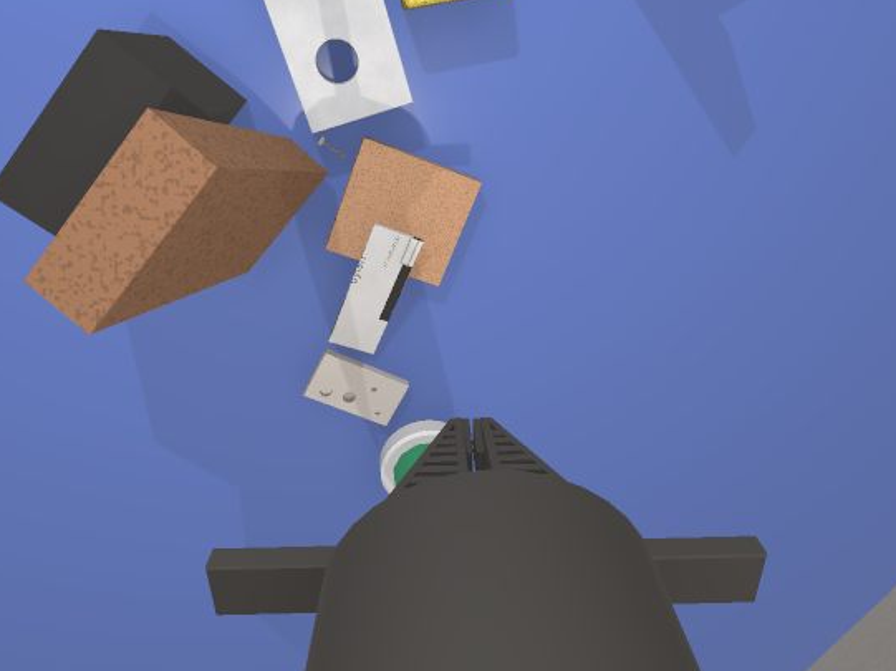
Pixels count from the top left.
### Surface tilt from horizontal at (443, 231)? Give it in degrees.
0°

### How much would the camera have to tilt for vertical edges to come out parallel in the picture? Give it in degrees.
63°

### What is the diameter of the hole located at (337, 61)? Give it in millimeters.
30 millimeters

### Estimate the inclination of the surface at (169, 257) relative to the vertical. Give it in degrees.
17°

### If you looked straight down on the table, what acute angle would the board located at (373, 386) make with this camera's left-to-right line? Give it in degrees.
29°

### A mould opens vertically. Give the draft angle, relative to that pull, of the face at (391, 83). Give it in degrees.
90°

